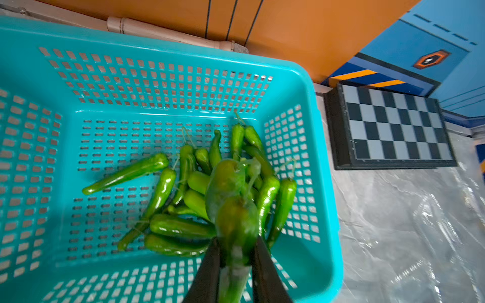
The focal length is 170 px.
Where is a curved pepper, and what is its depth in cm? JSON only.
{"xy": [285, 198], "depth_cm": 21.5}
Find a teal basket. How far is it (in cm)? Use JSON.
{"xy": [101, 96], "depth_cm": 22.1}
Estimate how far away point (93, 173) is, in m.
0.22
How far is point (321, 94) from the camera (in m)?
0.37
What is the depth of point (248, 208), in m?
0.09
